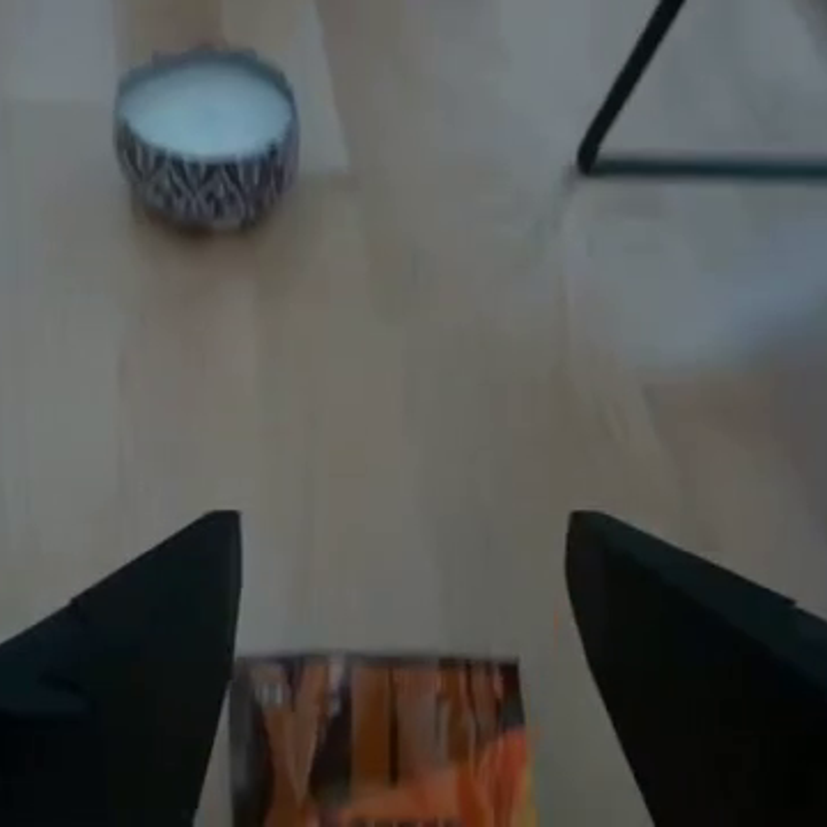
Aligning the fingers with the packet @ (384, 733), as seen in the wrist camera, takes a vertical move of 7 cm down.
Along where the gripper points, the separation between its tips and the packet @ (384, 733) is 4 cm.
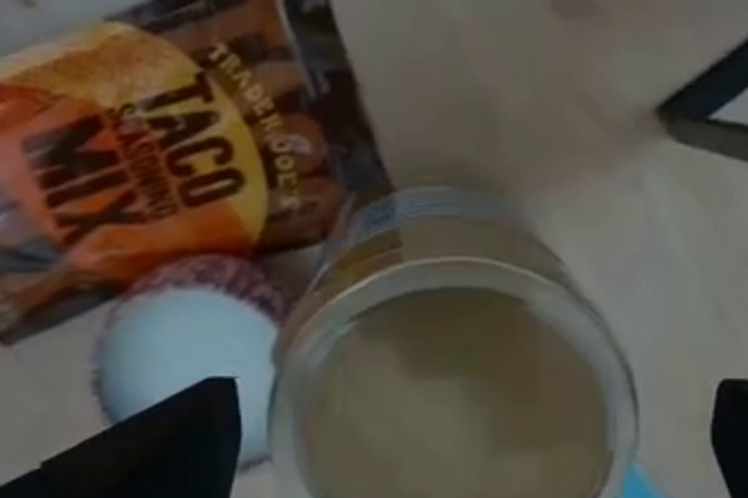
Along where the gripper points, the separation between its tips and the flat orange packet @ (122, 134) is 10 cm.
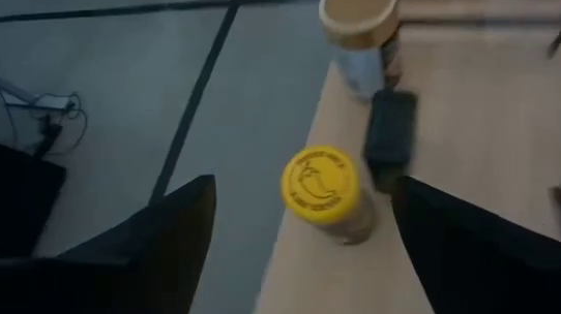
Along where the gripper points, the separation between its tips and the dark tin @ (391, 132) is 12 cm.
